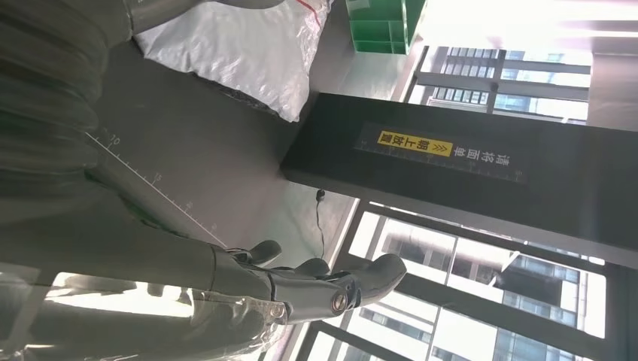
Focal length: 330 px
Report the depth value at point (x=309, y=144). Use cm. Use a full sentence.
Point (x=309, y=144) appears at a camera distance of 44.0 cm.

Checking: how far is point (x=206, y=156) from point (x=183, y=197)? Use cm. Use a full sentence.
Point (x=206, y=156) and point (x=183, y=197) sit about 4.5 cm from each other.

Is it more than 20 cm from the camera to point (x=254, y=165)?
yep

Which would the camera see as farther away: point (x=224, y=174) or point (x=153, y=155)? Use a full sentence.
Comparing point (x=224, y=174) with point (x=153, y=155), the object at greater depth is point (x=224, y=174).

